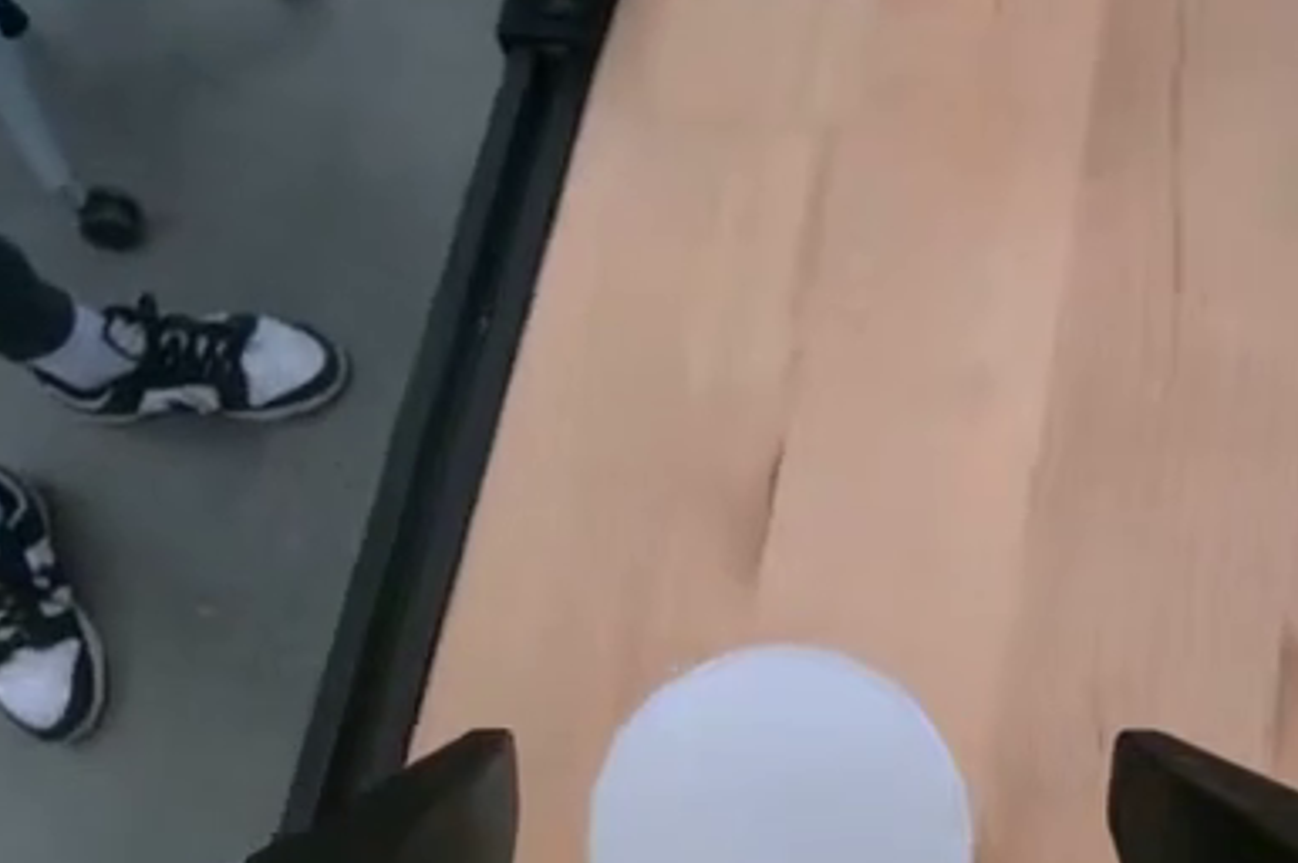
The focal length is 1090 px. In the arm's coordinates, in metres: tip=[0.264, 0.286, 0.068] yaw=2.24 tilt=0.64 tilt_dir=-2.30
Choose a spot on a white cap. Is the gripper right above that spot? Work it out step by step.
White cap: at (777, 837)
Where the gripper would land: (832, 784)
Gap right in the picture ≈ -0.007 m
Gap up in the picture ≈ -0.005 m
Picture right, in the arm's axes = (cos(yaw), sin(yaw)) = (cos(2.24), sin(2.24)) = (-0.620, 0.784)
Picture up, in the arm's axes = (-sin(yaw), cos(yaw)) = (-0.784, -0.620)
Move = gap right * picture right + gap up * picture up = -0.007 * (-0.620, 0.784) + (-0.005) * (-0.784, -0.620) = (0.008, -0.002) m
New position = tip + move = (0.264, 0.286) + (0.008, -0.002) = (0.272, 0.284) m
Length of the move = sqrt(0.008^2 + (-0.002)^2) = 0.008 m
Lined up (within 0.02 m)? 0.008 < 0.02, so yes
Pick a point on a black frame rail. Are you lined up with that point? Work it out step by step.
Black frame rail: at (413, 547)
Where the gripper would land: (832, 784)
Gap right in the picture ≈ -0.080 m
Gap up in the picture ≈ 0.050 m
Picture right, in the arm's axes = (cos(yaw), sin(yaw)) = (cos(2.24), sin(2.24)) = (-0.620, 0.784)
Picture up, in the arm's axes = (-sin(yaw), cos(yaw)) = (-0.784, -0.620)
Move = gap right * picture right + gap up * picture up = -0.080 * (-0.620, 0.784) + 0.050 * (-0.784, -0.620) = (0.010, -0.094) m
New position = tip + move = (0.264, 0.286) + (0.010, -0.094) = (0.274, 0.192) m
Length of the move = sqrt(0.010^2 + (-0.094)^2) = 0.095 m
Lined up (within 0.02 m)? 0.095 >= 0.02, so no
